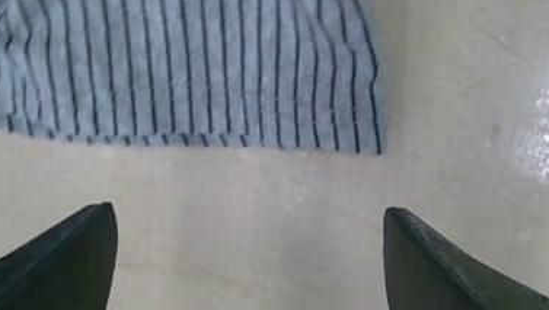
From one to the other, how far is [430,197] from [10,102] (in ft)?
0.473

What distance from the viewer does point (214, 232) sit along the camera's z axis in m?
0.223

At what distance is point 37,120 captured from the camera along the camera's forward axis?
0.702ft

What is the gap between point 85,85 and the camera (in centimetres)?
20.5

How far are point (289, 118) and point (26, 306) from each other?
0.120m

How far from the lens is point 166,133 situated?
0.213 m

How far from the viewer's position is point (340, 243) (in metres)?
0.218

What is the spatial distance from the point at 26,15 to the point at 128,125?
4.7 cm

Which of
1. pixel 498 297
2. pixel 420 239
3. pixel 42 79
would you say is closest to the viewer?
pixel 498 297

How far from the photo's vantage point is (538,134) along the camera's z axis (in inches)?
7.64

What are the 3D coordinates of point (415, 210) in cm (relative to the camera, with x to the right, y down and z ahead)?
(4.7, 1.8, 21.0)

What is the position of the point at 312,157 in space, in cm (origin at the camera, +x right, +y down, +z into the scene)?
(1.2, 0.1, 20.8)

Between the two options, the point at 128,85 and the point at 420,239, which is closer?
the point at 420,239

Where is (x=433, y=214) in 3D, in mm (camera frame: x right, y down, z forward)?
(52, 19, 209)

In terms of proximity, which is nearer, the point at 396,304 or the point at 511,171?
the point at 396,304

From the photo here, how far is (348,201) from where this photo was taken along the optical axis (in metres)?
0.212

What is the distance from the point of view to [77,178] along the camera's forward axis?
224 mm

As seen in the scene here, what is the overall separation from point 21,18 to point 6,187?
2.67 inches

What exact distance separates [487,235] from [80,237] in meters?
0.139

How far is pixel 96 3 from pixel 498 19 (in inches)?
4.85

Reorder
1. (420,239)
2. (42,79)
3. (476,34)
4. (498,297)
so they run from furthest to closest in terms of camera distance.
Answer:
(42,79)
(476,34)
(420,239)
(498,297)

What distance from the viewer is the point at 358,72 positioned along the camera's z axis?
0.194 metres

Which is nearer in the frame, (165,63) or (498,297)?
(498,297)
